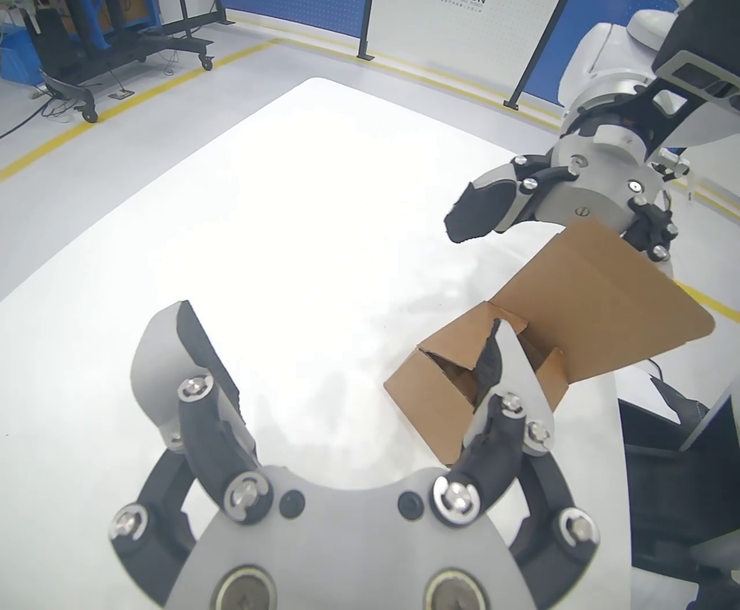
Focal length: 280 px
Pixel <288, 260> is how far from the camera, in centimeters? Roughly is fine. approximately 30 cm
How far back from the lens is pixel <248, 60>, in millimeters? approximately 2126 mm
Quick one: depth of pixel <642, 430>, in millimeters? approximately 546 mm
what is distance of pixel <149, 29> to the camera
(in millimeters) approximately 1894 mm
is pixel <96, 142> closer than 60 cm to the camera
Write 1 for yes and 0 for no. 0
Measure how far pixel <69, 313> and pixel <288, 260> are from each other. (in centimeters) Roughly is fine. approximately 20 cm
